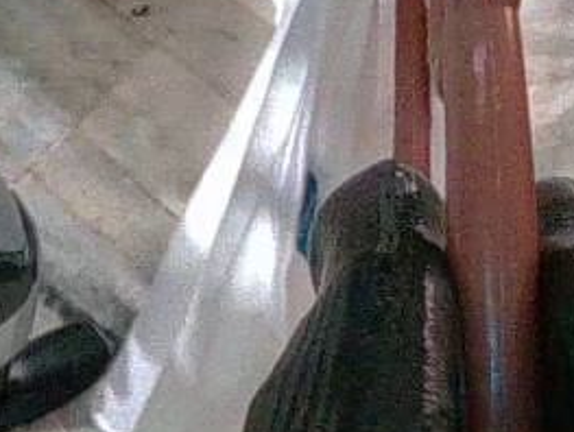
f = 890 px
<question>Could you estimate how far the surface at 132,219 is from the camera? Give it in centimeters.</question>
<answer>Its depth is about 90.6 cm.</answer>
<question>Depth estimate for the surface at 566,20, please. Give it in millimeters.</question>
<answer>Somewhere near 1096 mm.</answer>
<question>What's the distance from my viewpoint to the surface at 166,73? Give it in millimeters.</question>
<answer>It's roughly 994 mm from the lens.</answer>
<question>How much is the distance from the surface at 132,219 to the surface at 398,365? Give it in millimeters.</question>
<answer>Approximately 857 mm.</answer>
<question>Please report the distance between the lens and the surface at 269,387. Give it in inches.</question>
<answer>The depth is 2.6 in.</answer>
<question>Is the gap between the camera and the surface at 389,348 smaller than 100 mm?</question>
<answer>Yes</answer>
